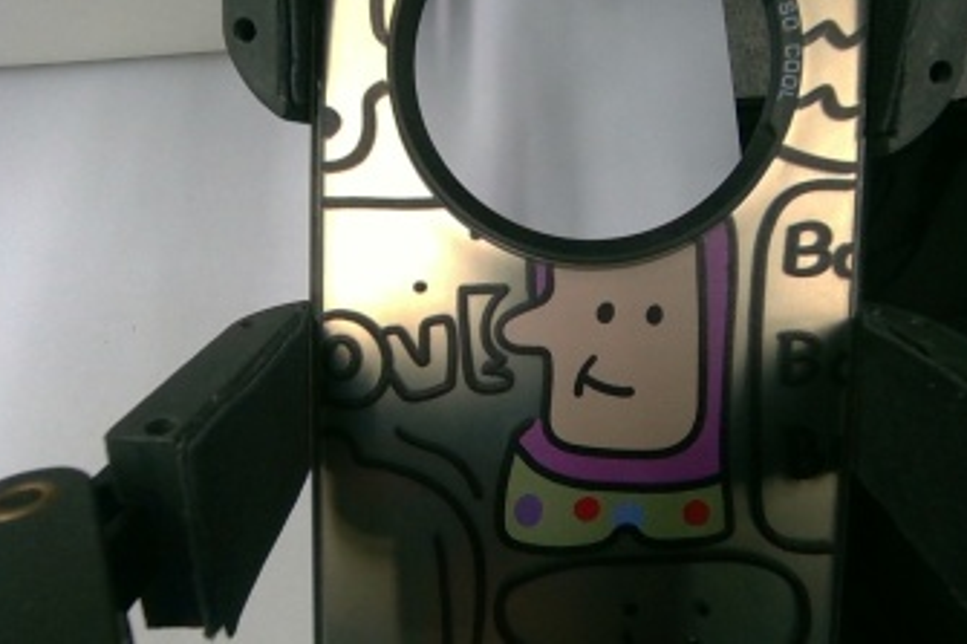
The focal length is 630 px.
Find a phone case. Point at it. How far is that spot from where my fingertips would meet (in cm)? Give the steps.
Where the fingertips would meet: pixel (562, 339), depth: about 11.4 cm
Phone case: pixel (581, 405), depth: about 8.6 cm
Forward = object depth - fingertip depth = 8.6 - 11.4 = -2.8 cm
Right of the fingertips: about 0.0 cm
Down from the fingertips: about 0.7 cm
Straight-line distance = sqrt(forward^2 + right^2 + down^2) = sqrt((-2.8)^2 + 0.0^2 + 0.7^2) = 2.9 cm
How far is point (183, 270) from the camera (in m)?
0.21
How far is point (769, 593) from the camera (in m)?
0.09
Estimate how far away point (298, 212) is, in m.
0.21
